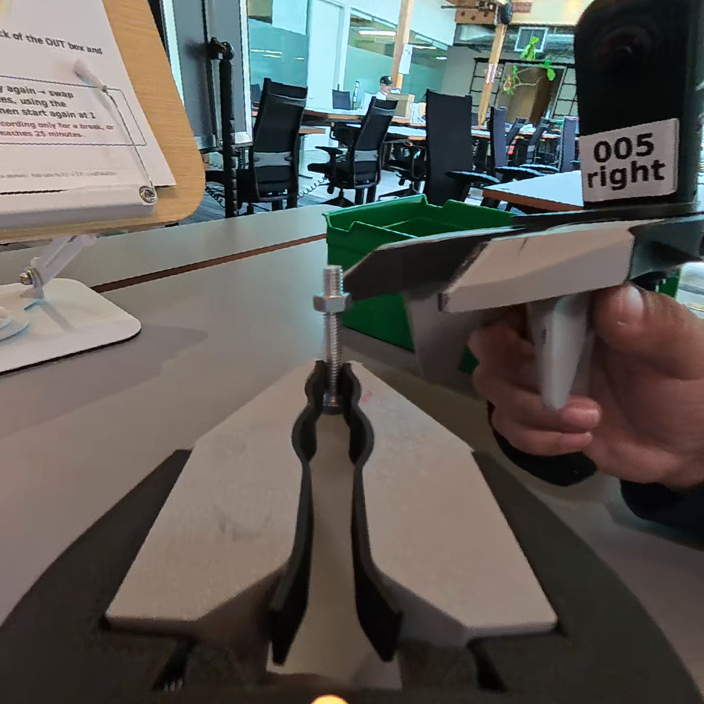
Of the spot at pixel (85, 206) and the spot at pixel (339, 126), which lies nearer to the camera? The spot at pixel (85, 206) is closest.
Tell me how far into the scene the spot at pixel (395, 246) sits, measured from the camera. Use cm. I'd estimate 16.0 cm.
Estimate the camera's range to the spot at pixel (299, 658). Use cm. It's about 17.0 cm away.
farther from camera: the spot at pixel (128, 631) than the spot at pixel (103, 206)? no
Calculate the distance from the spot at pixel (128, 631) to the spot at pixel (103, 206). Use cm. 31.2 cm
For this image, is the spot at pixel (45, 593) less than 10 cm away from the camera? yes
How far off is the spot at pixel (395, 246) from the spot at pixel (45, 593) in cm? About 13.4 cm, straight-line.
